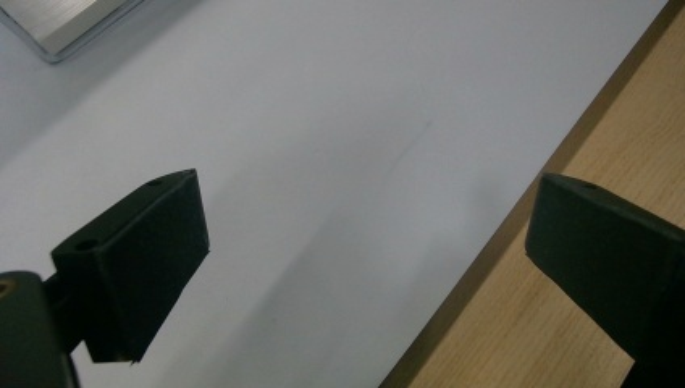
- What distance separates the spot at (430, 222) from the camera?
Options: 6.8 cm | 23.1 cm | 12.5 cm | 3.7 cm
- 12.5 cm
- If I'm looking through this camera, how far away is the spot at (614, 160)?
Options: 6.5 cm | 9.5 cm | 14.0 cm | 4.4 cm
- 14.0 cm
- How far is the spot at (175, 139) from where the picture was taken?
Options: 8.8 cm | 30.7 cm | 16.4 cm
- 16.4 cm
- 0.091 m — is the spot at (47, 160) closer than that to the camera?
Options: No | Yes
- No
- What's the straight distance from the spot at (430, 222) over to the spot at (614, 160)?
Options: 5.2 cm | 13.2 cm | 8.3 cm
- 8.3 cm
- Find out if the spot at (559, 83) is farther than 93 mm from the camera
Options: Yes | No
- Yes
